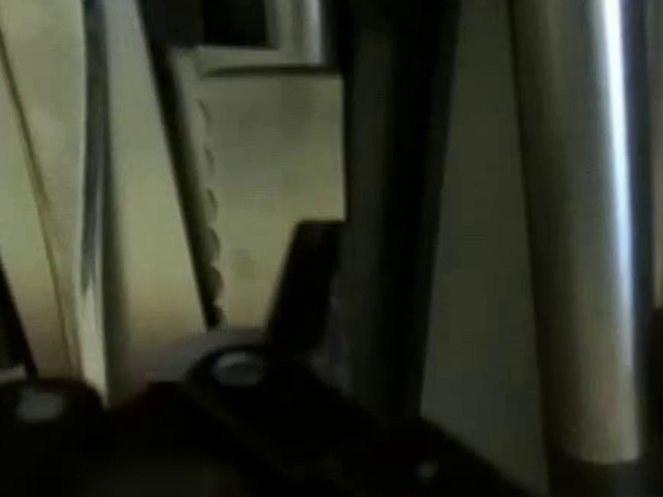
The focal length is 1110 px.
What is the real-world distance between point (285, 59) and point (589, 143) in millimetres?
55

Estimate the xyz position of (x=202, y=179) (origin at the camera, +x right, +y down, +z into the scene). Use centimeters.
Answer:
(-2.3, -1.3, 20.5)

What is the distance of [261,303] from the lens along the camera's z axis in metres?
0.213

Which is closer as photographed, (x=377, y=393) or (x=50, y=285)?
(x=50, y=285)

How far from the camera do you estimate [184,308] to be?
212mm

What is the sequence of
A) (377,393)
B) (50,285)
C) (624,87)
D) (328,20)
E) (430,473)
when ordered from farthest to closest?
1. (377,393)
2. (50,285)
3. (328,20)
4. (624,87)
5. (430,473)

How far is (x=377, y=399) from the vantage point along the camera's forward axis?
23.3 centimetres

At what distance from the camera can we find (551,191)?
0.168 meters

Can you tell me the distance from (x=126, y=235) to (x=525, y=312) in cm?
8.3

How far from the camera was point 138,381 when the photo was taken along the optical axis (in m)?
0.219

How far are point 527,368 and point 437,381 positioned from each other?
0.064ft

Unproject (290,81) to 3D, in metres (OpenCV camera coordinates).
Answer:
(-0.007, -0.029, 0.193)

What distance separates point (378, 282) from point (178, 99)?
5.3 centimetres

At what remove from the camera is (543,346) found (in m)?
0.179

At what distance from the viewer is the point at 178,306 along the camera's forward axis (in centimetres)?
21.2

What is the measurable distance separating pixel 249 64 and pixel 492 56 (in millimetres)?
46

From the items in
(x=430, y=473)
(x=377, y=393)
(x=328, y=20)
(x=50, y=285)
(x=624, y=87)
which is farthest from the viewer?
(x=377, y=393)

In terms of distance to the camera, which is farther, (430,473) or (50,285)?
(50,285)

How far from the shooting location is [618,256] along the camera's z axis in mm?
168

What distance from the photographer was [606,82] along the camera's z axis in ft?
0.520

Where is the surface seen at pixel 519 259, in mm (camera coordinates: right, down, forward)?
(38, 2, 225)

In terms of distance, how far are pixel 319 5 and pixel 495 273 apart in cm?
7.2
